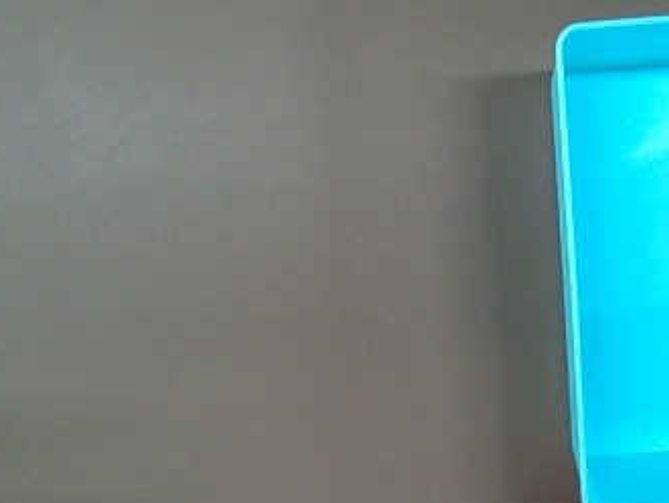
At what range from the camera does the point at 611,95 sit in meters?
0.574

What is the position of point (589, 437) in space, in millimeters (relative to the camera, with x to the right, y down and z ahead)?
(199, 145, 582)

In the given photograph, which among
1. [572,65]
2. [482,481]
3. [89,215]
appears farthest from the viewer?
[89,215]

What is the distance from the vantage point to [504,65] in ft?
1.925

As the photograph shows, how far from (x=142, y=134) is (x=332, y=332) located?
208mm

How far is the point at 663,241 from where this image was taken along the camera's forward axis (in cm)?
57.0

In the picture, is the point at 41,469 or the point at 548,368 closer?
the point at 548,368

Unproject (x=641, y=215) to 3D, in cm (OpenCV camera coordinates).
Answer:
(23.2, -2.8, 57.2)

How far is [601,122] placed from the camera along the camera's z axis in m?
0.575

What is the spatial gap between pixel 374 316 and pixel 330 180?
0.108 meters

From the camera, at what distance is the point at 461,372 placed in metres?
0.597

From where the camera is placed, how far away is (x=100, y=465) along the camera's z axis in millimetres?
643

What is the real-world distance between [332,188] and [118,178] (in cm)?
16.4

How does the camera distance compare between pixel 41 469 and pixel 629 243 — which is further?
pixel 41 469

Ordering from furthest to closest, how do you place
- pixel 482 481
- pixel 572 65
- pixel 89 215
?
pixel 89 215 → pixel 482 481 → pixel 572 65

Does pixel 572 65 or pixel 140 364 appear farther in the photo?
pixel 140 364

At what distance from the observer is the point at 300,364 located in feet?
2.022

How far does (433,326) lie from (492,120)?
0.162 m

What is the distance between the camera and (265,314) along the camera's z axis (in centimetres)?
61.9

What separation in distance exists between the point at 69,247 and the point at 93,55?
0.146 m

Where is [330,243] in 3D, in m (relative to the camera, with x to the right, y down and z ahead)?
(-0.002, -0.005, 0.610)

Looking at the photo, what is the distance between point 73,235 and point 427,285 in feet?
0.904

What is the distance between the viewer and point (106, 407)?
2.102 feet
